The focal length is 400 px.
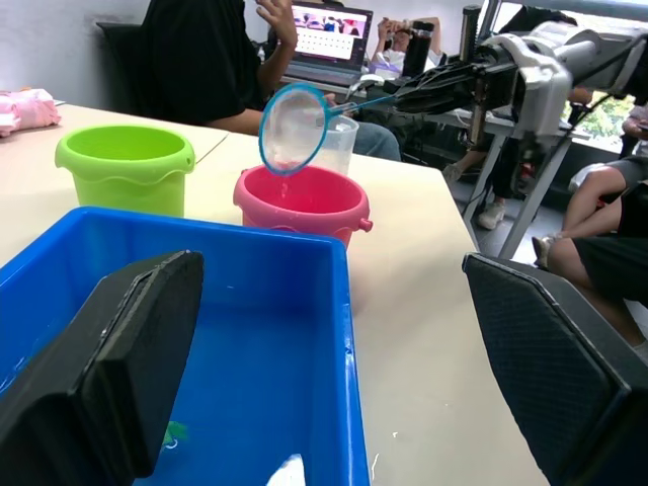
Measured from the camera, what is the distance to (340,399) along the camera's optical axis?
0.174 metres

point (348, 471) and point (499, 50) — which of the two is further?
point (499, 50)

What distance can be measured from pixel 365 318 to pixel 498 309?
0.860 ft

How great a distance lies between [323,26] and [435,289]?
126.9cm

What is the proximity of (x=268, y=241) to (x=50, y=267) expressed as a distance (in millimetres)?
136

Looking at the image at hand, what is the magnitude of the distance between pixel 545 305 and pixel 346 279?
18.1cm

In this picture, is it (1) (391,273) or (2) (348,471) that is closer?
(2) (348,471)

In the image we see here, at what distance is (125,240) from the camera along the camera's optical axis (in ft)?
0.945

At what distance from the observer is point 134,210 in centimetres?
34.8

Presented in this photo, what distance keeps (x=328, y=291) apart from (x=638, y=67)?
0.344 metres

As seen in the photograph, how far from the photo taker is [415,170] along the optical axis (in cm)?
68.7

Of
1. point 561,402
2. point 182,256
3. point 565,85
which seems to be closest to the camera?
point 561,402

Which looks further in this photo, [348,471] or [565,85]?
[565,85]

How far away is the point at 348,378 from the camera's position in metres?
0.182

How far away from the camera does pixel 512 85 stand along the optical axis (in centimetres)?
32.1

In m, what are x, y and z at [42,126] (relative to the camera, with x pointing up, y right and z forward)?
(0.181, -0.439, 0.631)

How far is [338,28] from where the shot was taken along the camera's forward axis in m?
1.373

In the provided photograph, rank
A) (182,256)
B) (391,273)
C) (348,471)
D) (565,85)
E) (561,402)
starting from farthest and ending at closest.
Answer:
(391,273)
(565,85)
(348,471)
(182,256)
(561,402)

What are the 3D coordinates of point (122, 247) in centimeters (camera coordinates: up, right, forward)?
(-0.6, -14.4, 29.2)

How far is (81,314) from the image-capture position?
0.063 metres

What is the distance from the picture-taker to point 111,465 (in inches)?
2.36

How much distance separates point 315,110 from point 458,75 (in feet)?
0.393

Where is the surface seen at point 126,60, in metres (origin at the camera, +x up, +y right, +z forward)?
(0.415, -0.445, 0.917)
